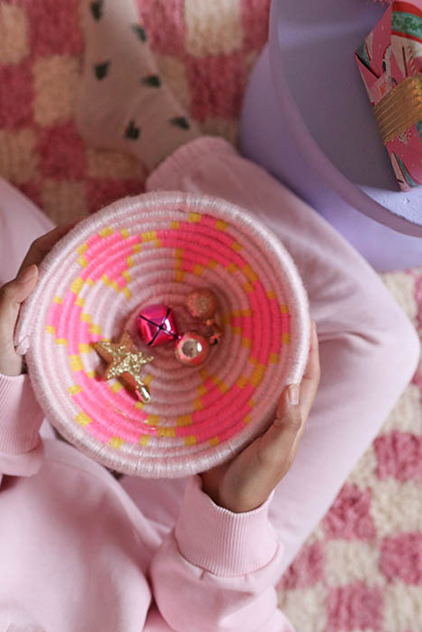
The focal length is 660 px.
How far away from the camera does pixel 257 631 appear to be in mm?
630

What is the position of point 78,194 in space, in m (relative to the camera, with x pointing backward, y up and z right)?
(-0.93, 0.17, -0.18)

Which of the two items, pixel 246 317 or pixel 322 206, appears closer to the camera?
pixel 246 317

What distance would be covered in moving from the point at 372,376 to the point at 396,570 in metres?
0.33

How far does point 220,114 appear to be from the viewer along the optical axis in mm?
937

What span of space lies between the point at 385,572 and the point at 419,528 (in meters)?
0.08

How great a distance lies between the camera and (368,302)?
75 cm

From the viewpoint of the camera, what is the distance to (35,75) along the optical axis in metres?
0.93

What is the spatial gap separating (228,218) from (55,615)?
1.30 ft

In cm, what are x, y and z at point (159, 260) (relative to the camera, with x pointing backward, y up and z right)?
(-62, 5, -5)

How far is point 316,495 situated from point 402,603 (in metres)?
0.28

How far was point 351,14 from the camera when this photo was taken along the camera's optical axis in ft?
1.98

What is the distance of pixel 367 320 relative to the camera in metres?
0.75

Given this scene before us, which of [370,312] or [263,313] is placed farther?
[370,312]

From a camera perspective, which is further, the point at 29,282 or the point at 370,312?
the point at 370,312

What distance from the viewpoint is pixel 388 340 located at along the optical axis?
0.75m

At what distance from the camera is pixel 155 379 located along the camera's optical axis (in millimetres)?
630

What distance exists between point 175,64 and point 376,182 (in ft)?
1.52

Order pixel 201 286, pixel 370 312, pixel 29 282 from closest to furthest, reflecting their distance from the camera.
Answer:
pixel 29 282 < pixel 201 286 < pixel 370 312

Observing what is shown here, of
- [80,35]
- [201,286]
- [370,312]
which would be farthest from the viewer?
[80,35]

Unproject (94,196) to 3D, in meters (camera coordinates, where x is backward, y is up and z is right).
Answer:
(-0.93, 0.17, -0.16)

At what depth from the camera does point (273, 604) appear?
2.11ft

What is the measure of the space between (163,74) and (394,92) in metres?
0.48
